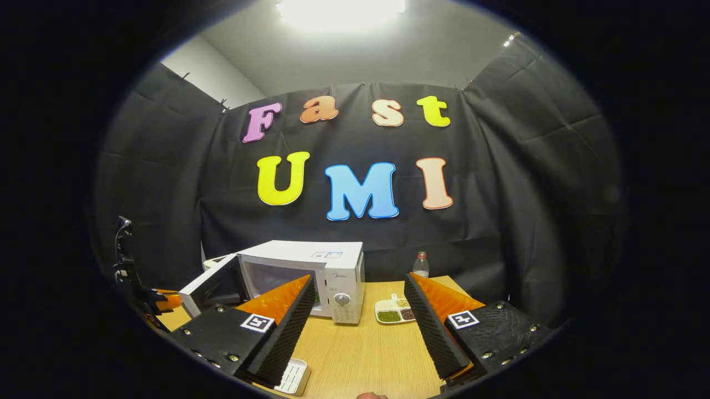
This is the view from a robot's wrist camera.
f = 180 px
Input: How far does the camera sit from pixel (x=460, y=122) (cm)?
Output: approximately 83.2 centimeters
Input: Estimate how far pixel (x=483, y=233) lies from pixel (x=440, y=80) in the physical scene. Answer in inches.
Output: approximately 86.0 inches
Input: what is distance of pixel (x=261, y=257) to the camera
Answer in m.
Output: approximately 0.464 meters
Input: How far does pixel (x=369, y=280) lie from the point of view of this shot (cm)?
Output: approximately 78.2 centimeters
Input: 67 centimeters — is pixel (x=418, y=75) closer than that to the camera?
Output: no
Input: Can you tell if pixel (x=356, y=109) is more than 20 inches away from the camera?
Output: yes
